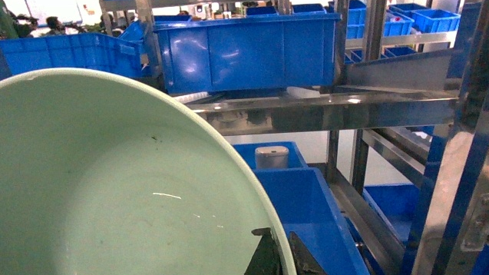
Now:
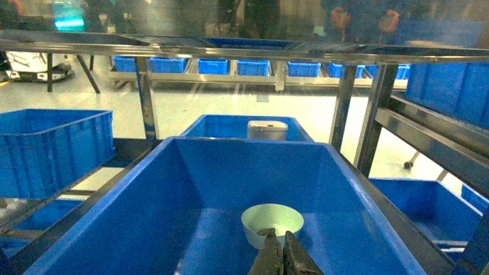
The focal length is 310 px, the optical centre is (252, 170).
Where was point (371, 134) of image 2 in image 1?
[361, 149]
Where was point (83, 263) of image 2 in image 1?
hidden
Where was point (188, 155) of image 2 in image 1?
hidden
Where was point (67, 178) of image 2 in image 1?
hidden
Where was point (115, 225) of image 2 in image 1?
hidden
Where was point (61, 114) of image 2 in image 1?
hidden
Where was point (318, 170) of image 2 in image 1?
[311, 189]
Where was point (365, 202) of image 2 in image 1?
[335, 215]
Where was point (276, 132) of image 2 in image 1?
[279, 157]
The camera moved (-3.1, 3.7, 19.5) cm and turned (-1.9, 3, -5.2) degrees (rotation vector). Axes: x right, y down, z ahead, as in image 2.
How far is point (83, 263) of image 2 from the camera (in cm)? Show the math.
Match in image 1: hidden, so can't triangulate
Depth ≈ 31.5 cm
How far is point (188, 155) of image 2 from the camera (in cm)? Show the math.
Match in image 1: hidden, so can't triangulate
Depth ≈ 68.2 cm
